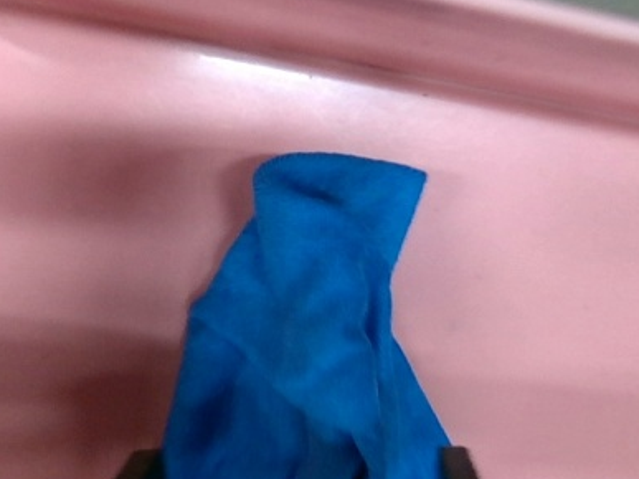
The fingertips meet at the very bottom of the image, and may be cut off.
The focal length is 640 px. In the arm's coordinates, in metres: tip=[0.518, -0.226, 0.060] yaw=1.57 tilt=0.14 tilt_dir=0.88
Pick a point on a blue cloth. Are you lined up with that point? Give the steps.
Blue cloth: at (302, 431)
Going straight down, the gripper lands at: (296, 432)
Gap right in the picture ≈ 0.002 m
Gap up in the picture ≈ -0.001 m
Picture right, in the arm's axes = (cos(yaw), sin(yaw)) = (cos(1.57), sin(1.57)) = (0.001, 1.000)
Picture up, in the arm's axes = (-sin(yaw), cos(yaw)) = (-1.000, 0.001)
Move = gap right · picture right + gap up · picture up = 0.002 · (0.001, 1.000) + (-0.001) · (-1.000, 0.001) = (0.001, 0.002) m
Target = tip + move = (0.518, -0.226) + (0.001, 0.002) = (0.519, -0.224) m
Distance to move = √(0.001² + 0.002²) = 0.002 m
Lined up (within 0.02 m)? 0.002 < 0.02, so yes
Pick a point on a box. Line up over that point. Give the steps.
Box: at (58, 80)
Going straight down, the gripper lands at: (296, 432)
Gap right in the picture ≈ -0.069 m
Gap up in the picture ≈ 0.101 m
Picture right, in the arm's axes = (cos(yaw), sin(yaw)) = (cos(1.57), sin(1.57)) = (0.001, 1.000)
Picture up, in the arm's axes = (-sin(yaw), cos(yaw)) = (-1.000, 0.001)
Move = gap right · picture right + gap up · picture up = -0.069 · (0.001, 1.000) + 0.101 · (-1.000, 0.001) = (-0.101, -0.069) m
Target = tip + move = (0.518, -0.226) + (-0.101, -0.069) = (0.417, -0.295) m
Distance to move = √((-0.101)² + (-0.069)²) = 0.122 m
Lined up before moving (within 0.02 m)? 0.122 ≥ 0.02, so no
